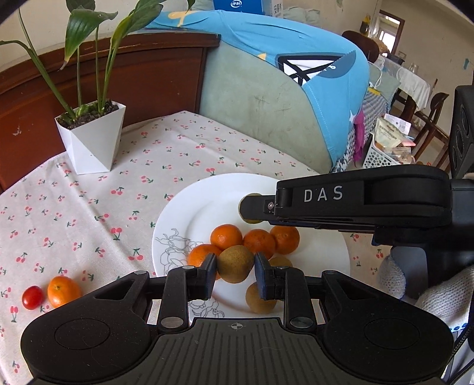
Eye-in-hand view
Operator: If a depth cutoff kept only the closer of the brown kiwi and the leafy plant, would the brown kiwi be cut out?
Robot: no
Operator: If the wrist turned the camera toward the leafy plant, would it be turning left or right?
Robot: left
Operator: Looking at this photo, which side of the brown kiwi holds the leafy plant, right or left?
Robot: left
